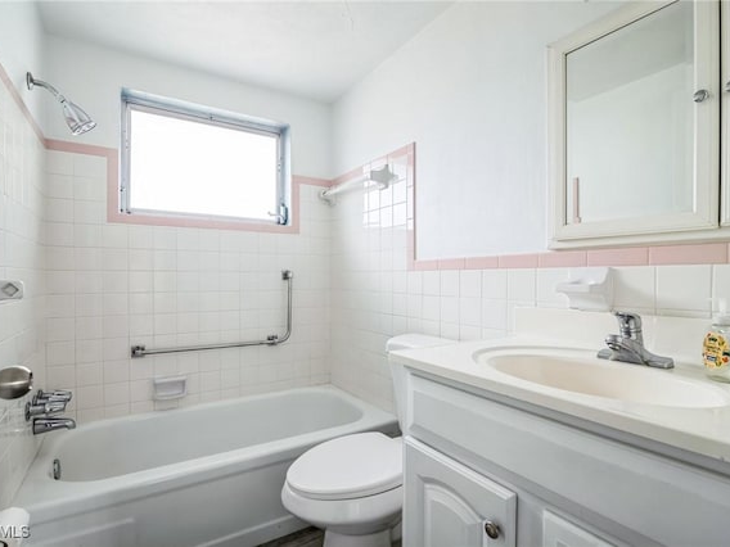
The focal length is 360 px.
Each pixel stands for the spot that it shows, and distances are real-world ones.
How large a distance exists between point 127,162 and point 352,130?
1327 mm

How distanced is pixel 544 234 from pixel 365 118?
1.37 m

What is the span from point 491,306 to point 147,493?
145 cm

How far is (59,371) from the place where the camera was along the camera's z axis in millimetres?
1729

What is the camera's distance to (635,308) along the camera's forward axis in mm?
1043

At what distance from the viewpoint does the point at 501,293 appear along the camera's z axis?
54.8 inches

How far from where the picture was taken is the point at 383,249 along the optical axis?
2.03 meters

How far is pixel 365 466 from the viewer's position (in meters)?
1.36

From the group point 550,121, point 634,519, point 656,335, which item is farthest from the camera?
point 550,121

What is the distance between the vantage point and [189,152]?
2188mm

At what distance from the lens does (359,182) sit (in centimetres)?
216

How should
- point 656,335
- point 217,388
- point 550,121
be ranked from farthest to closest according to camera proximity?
point 217,388 > point 550,121 > point 656,335

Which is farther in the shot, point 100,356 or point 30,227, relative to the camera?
point 100,356

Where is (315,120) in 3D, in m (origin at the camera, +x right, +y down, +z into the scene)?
(-0.34, -1.05, 2.48)

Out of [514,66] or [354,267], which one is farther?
[354,267]

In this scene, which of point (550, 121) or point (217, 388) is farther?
point (217, 388)

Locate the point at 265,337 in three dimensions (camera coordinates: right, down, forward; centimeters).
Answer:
(-63, 40, 228)

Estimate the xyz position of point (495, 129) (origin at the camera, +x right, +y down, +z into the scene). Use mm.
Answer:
(510, -568, 1445)

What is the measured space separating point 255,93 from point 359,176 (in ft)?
2.80

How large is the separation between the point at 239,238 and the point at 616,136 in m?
1.88

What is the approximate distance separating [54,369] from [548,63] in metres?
2.48

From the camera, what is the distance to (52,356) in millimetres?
1716

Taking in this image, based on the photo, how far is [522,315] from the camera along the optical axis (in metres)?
1.30
